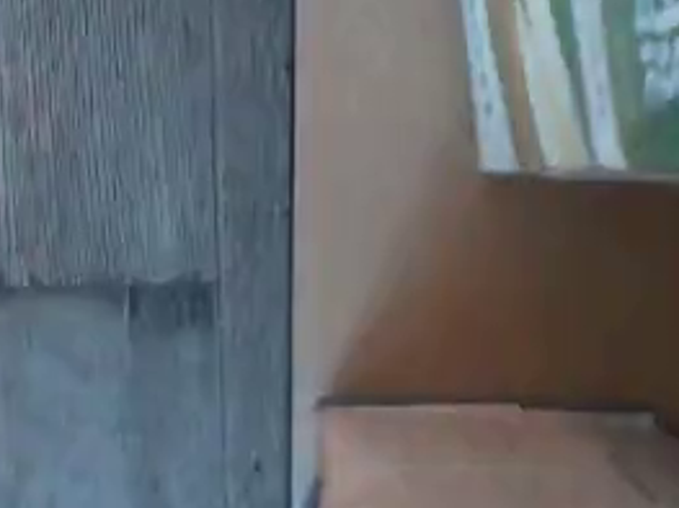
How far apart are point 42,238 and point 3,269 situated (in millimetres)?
12

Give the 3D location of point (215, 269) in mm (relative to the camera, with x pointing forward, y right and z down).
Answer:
(387, -31, 4)

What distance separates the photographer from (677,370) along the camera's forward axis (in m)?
0.30

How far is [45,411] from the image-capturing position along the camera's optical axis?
1.280 feet

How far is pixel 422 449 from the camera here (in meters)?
0.26

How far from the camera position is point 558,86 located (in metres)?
0.17

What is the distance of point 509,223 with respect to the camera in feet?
1.00

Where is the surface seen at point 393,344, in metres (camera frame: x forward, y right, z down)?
(0.308, 0.011, 0.018)

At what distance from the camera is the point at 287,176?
1.263 feet

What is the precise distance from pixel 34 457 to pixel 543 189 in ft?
0.52

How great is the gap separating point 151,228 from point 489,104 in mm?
154

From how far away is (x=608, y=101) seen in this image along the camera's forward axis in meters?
0.14

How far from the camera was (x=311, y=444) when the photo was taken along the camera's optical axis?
30.8 cm

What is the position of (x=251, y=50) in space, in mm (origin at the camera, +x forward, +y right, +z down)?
(384, -22, -50)

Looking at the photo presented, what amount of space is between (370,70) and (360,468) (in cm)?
9.6

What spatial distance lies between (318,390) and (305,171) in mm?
44

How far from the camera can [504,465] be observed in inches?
9.57
